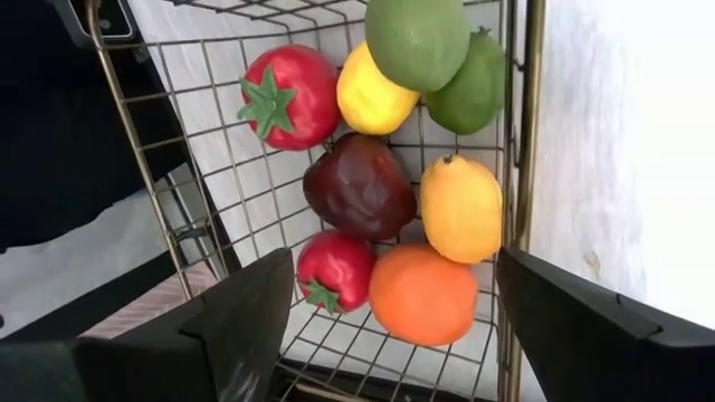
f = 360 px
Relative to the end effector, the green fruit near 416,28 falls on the right.
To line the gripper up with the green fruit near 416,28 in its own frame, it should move 1.3 cm right and 7.3 cm up.
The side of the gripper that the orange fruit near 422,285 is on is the right.
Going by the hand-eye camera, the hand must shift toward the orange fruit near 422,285 down.
